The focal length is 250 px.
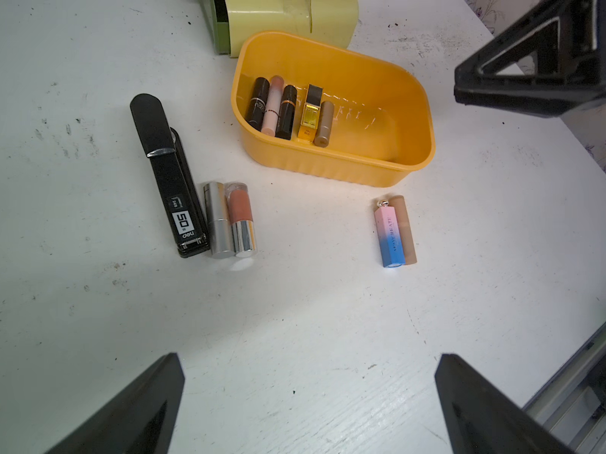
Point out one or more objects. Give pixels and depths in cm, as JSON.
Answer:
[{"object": "black stapler", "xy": [167, 177], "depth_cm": 24.5}]

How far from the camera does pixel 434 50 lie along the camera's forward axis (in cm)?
49.7

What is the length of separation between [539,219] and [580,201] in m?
0.12

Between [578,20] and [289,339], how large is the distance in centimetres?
30.7

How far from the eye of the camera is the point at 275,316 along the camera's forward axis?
0.26m

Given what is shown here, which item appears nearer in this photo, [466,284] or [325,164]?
[325,164]

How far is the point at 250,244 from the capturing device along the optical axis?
266 millimetres

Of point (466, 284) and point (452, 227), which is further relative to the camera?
point (452, 227)

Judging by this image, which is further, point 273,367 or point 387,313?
point 387,313

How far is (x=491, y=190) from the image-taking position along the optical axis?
39.0 centimetres

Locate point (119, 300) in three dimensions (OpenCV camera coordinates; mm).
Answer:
(-167, 63, 243)

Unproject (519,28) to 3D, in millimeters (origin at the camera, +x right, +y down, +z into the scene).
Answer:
(150, -129, 166)

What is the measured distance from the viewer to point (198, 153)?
31.1cm

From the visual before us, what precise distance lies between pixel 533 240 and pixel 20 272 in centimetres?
61.3

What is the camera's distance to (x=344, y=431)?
239 mm

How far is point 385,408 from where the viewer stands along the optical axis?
25.2 centimetres

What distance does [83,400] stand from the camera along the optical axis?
214mm

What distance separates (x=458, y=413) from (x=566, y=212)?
0.52 metres
